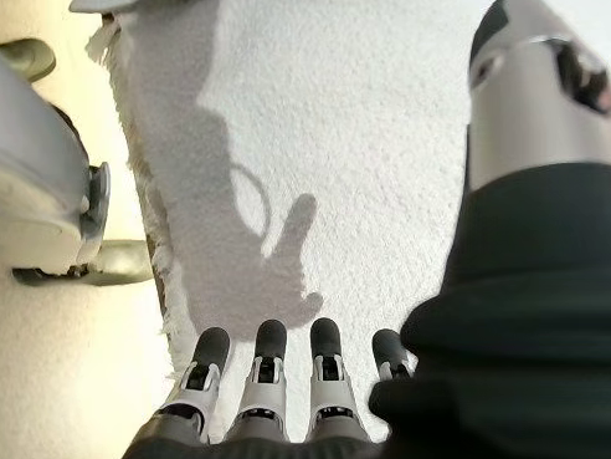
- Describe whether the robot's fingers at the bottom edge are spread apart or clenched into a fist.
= Spread apart
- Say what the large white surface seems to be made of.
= Soft, textured fabric
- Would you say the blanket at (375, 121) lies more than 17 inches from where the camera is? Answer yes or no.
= No.
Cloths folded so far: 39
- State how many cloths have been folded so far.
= 39 cloths
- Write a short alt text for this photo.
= A robot hand with dark-tipped fingers reaches over a white textured cloth with shadows falling across it.
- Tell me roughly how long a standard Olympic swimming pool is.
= An Olympic swimming pool is 50 metres long.
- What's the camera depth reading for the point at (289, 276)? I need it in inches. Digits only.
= 11.7
